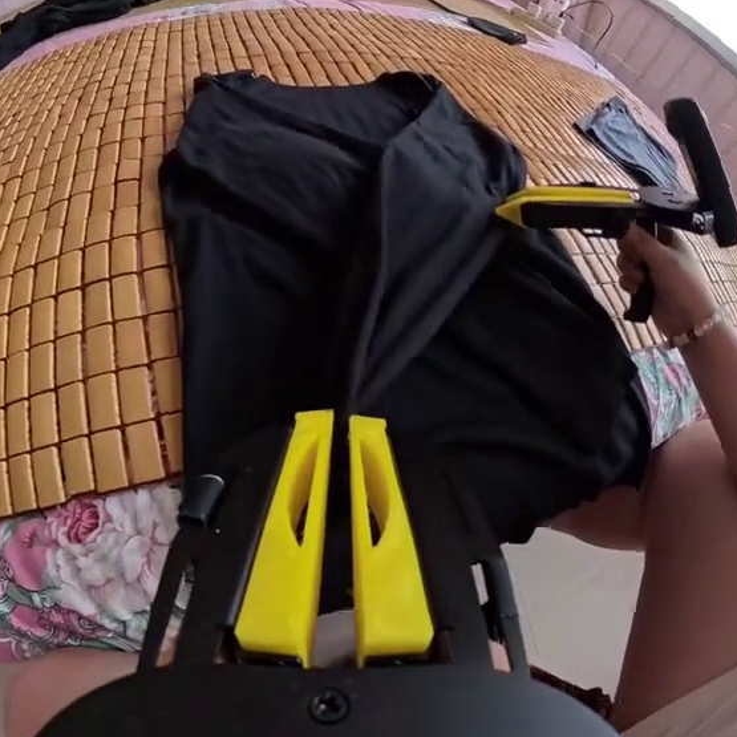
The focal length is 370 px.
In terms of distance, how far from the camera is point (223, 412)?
0.26 metres

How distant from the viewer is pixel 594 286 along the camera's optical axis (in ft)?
1.37

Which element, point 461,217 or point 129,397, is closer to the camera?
point 129,397

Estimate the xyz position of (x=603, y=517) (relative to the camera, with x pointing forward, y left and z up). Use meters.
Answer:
(0.401, -0.304, -0.180)

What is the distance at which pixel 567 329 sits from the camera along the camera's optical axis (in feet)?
1.20

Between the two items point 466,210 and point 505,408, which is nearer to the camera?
point 505,408

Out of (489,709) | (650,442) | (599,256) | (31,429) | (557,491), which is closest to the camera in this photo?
(489,709)

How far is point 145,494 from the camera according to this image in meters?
0.23

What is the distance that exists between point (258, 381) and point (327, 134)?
31.2cm

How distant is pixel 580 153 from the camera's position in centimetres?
59.2

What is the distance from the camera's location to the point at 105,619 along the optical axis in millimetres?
191

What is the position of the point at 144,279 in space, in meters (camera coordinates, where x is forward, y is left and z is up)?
(0.290, 0.196, 0.083)

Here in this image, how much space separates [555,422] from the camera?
0.32 meters

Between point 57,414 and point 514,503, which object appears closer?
point 57,414

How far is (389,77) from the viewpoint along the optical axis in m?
0.51

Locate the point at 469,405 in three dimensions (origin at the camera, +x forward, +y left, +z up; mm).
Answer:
(304, -84, -30)

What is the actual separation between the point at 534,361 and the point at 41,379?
0.43 meters

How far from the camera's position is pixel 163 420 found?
251 millimetres

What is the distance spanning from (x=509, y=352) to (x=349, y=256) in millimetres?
166

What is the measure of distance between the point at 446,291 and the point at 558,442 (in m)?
0.17

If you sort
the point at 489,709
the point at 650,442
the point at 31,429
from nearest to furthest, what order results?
the point at 489,709 → the point at 31,429 → the point at 650,442

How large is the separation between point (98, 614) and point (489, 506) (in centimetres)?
32.2
